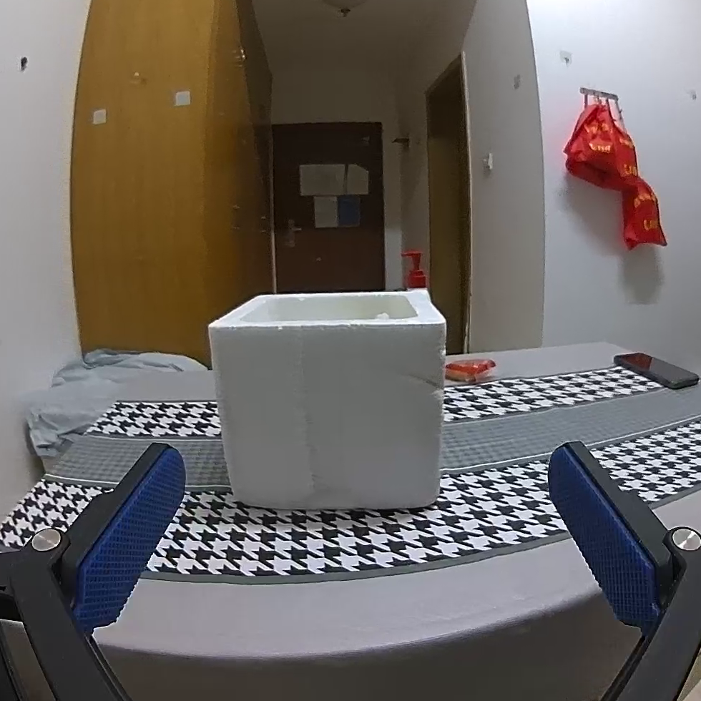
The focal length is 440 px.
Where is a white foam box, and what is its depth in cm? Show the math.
Pixel: (327, 385)
Edge pixels: (219, 404), (441, 398)
Apparent size = √((441 - 219)² + (404 - 398)²) = 222 px
Physical size ≈ 17.1 cm
Depth = focal length · physical size / apparent size = 440 · 17.1 / 222 = 33.9 cm
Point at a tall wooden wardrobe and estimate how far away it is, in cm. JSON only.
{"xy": [173, 91], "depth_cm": 140.4}
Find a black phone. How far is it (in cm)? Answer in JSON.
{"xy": [654, 369], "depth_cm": 61.4}
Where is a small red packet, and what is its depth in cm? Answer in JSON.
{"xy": [475, 369], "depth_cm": 65.2}
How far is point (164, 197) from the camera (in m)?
1.48
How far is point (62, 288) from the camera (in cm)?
139.1
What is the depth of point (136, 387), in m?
0.65
